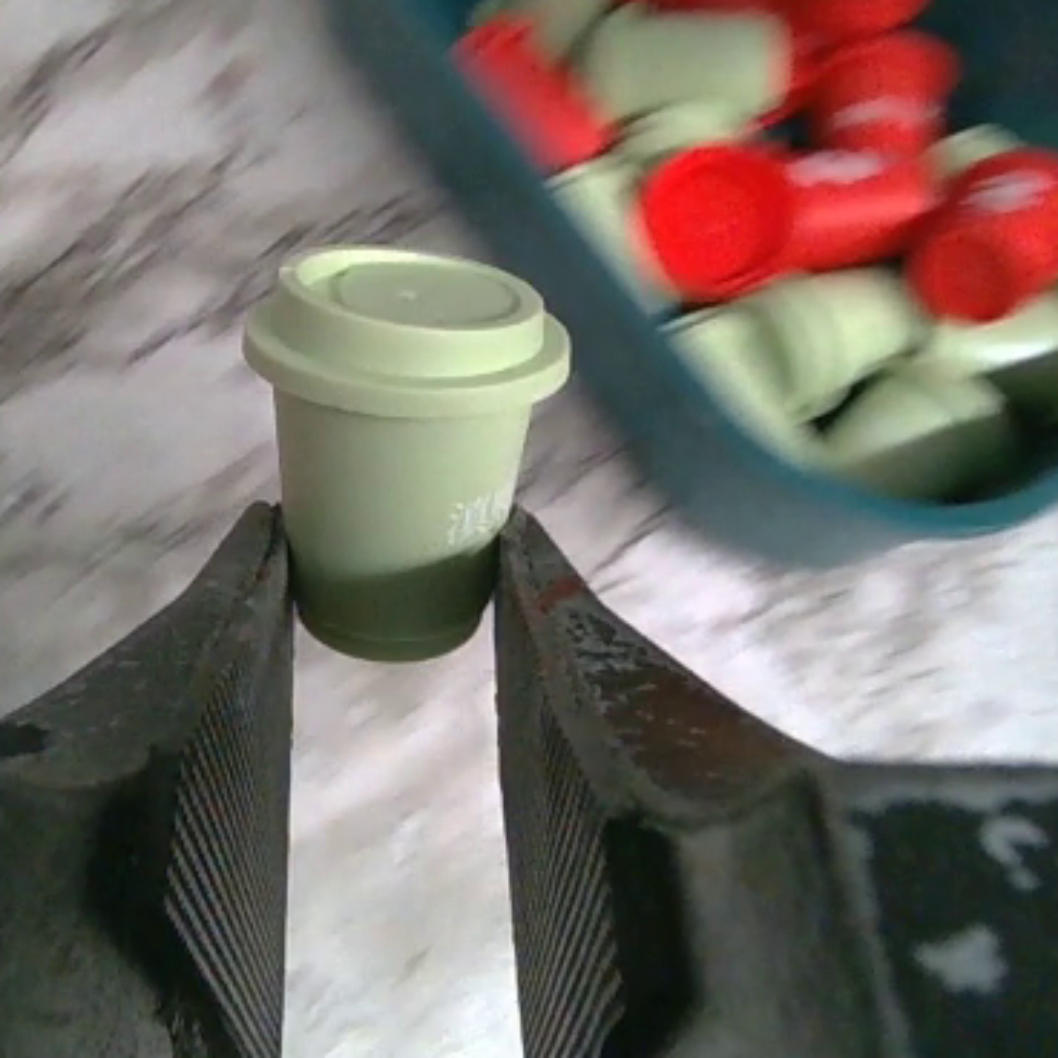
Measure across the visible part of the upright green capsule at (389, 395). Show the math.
Actual size ≈ 4.8 cm
Endpoints: (307, 627), (439, 256)
Size in pixels = √((439 − 307)² + (627 − 256)²) = 394 px
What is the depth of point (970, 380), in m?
0.26
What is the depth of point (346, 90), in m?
0.32
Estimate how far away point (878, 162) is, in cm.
27.4
